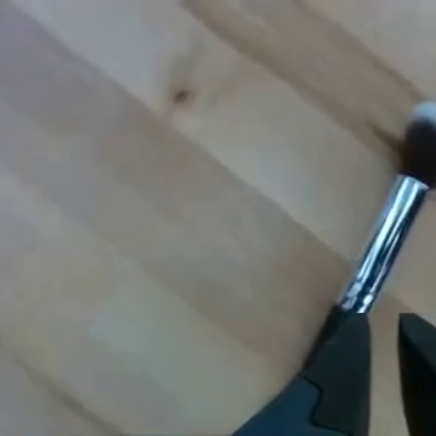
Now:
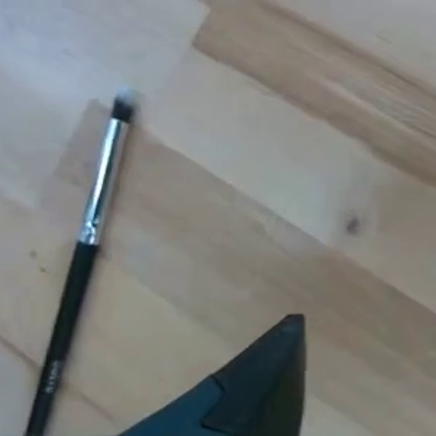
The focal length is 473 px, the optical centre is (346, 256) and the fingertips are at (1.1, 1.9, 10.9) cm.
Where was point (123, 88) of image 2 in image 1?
out of view
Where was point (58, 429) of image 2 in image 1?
out of view
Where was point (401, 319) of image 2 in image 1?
[225, 193]
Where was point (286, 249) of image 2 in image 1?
[116, 116]
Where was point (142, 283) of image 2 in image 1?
out of view
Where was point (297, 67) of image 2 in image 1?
out of view
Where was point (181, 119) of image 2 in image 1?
out of view
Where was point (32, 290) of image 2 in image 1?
out of view
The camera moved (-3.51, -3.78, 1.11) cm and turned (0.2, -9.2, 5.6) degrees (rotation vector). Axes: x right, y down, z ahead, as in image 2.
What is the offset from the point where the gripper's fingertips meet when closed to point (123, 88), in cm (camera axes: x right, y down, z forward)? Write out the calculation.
In image 1: out of view, so can't triangulate
Estimated depth ~ 15.3 cm
Right of the camera = (x - centre x) * depth / focal length = (123 - 346) * 15.3 / 473 = -7.2 cm
Down from the camera = (y - centre y) * depth / focal length = (88 - 256) * 15.3 / 473 = -5.4 cm
Offset = (right, down, depth) - fingertips = (-7.2, -5.4, 15.3) - (1.1, 1.9, 10.9) = (-8.3, -7.3, 4.4) cm
If I closed now, would that point be between the fingertips? no
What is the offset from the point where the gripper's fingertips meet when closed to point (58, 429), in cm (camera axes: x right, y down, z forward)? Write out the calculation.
In image 1: out of view, so can't triangulate
Estimated depth ~ 16.7 cm
Right of the camera ~ -10.3 cm
Down from the camera ~ 6.2 cm
Offset = (right, down, depth) - fingertips = (-10.3, 6.2, 16.7) - (1.1, 1.9, 10.9) = (-11.4, 4.3, 5.8) cm
If I closed now, would that point be between the fingertips? no
